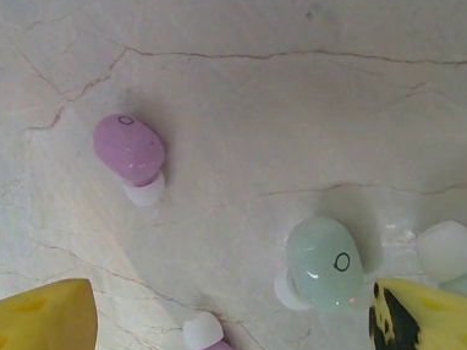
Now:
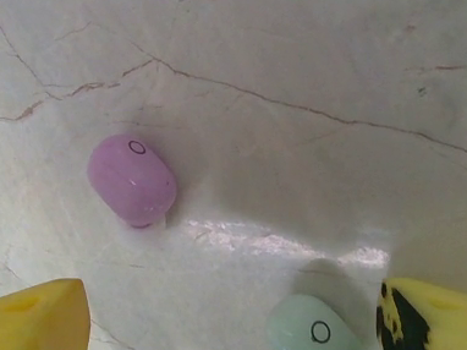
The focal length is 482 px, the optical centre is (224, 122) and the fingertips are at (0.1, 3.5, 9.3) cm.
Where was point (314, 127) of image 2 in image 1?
[245, 69]
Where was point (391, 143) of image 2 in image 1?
[301, 65]
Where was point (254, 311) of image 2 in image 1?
[248, 240]
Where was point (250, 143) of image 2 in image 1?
[205, 95]
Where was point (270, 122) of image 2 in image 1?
[215, 74]
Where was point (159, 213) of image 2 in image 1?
[153, 169]
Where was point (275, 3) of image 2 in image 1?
out of view
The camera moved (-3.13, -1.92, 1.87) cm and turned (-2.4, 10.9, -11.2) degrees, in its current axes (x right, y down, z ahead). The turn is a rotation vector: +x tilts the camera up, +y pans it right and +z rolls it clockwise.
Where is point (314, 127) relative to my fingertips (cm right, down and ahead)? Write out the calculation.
Match in image 1: (245, 69)
Lens distortion: small
Without the rotation = (245, 69) rotated by (2.4, -10.9, 11.2) degrees = (165, 44)
Shift in x = 165 − 314 = -149 px
Pixels from centre = 165 − 224 = -59 px
Depth = (focal length × move right − pixels from centre × move ahead) / shift = (482 × (-3.13) − (-59) × 1.87) / (-149) = (-1508.66 − (-110.33)) / (-149) = -1398.33 / (-149) = 9.4 cm
Right of the camera = (x − centre x) × depth / focal length = (314 − 224) × 9.4 / 482 = 1.8 cm
Down from the camera = (y − centre y) × depth / focal length = (127 − 122) × 9.4 / 482 = 0.1 cm
From the fingertips = (right, down, depth) − fingertips = (1.8, 0.1, 9.4) − (0.1, 3.5, 9.3) = (1.7, -3.4, 0.1) cm
Would the fingertips close on that exact spot? no
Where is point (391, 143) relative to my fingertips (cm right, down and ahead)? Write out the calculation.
Match in image 1: (301, 65)
Lens distortion: small
Without the rotation = (301, 65) rotated by (2.4, -10.9, 11.2) degrees = (221, 52)
Shift in x = 221 − 391 = -170 px
Pixels from centre = 221 − 224 = -3 px
Depth = (focal length × move right − pixels from centre × move ahead) / shift = (482 × (-3.13) − (-3) × 1.87) / (-170) = (-1508.66 − (-5.61)) / (-170) = -1503.05 / (-170) = 8.8 cm
Right of the camera = (x − centre x) × depth / focal length = (391 − 224) × 8.8 / 482 = 3.0 cm
Down from the camera = (y − centre y) × depth / focal length = (143 − 122) × 8.8 / 482 = 0.4 cm
From the fingertips = (right, down, depth) − fingertips = (3.0, 0.4, 8.8) − (0.1, 3.5, 9.3) = (2.9, -3.1, -0.5) cm
Would the fingertips close on that exact spot? no
